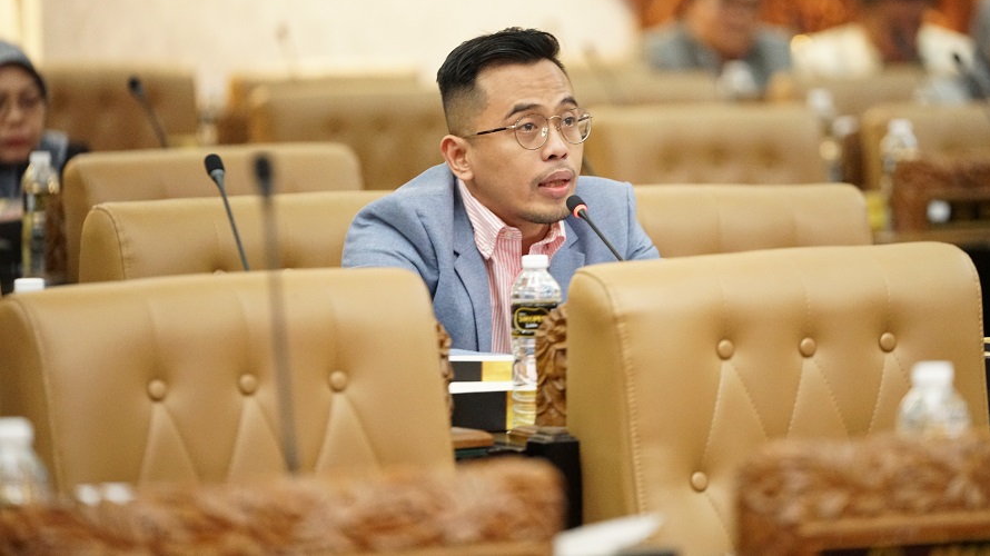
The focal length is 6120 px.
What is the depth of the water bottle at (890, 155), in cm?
1165.0
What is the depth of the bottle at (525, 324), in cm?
745.0
